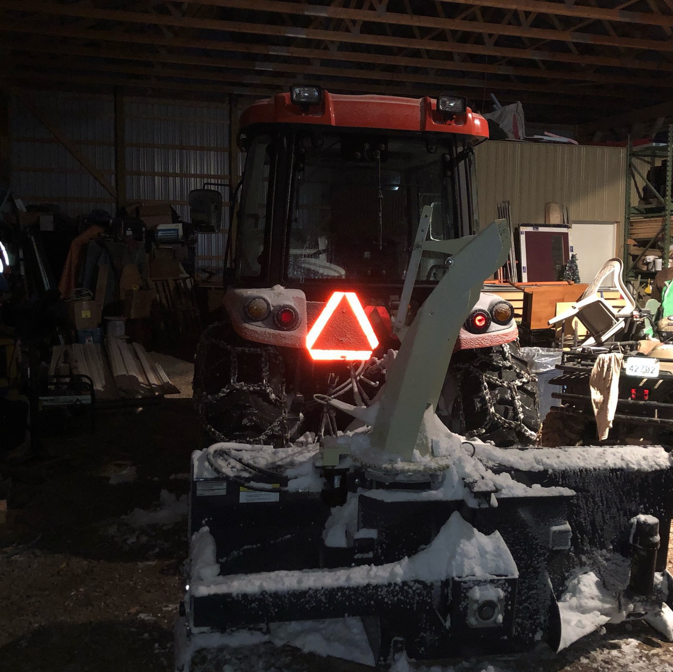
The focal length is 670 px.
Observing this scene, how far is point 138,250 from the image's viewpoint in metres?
11.5

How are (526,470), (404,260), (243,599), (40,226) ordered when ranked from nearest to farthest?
1. (243,599)
2. (526,470)
3. (404,260)
4. (40,226)

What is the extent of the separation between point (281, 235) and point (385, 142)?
2.54 feet

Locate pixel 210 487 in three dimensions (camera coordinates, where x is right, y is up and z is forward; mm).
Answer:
(-444, -533, 2347)

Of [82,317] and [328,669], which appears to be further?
[82,317]

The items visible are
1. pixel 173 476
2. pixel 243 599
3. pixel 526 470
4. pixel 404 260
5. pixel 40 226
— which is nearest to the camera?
pixel 243 599

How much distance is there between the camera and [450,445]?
7.82ft

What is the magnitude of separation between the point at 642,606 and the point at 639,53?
40.9 ft

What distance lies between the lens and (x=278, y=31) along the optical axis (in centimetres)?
1010

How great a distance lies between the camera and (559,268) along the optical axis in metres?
11.4

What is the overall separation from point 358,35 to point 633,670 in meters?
9.83

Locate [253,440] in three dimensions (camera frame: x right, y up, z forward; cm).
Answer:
(-38, -48, 306)

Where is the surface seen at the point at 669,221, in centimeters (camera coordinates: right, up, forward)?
(626, 217, 1261)

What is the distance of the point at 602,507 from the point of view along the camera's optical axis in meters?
2.54

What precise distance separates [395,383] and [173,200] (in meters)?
12.8

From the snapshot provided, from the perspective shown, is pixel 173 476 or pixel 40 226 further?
pixel 40 226

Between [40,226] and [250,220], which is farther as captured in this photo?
[40,226]

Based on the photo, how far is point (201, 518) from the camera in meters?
2.36

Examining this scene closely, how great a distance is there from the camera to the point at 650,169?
544 inches

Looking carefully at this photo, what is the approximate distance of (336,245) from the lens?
3589 millimetres

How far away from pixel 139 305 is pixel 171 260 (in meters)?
1.45

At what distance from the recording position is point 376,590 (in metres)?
2.12

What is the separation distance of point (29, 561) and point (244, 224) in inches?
83.7
